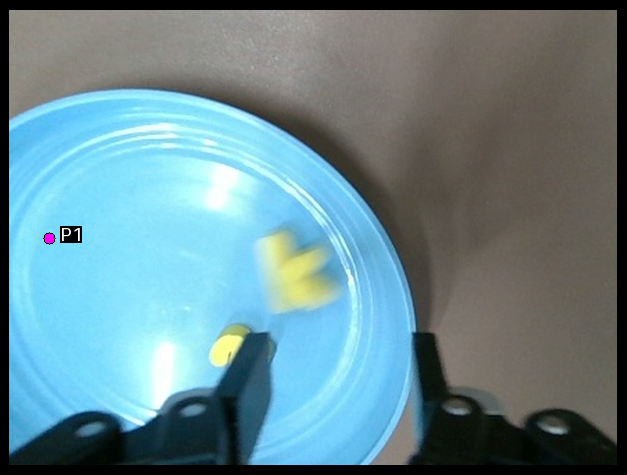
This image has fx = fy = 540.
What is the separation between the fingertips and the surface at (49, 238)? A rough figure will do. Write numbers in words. One hundred thirty-nine millimetres.
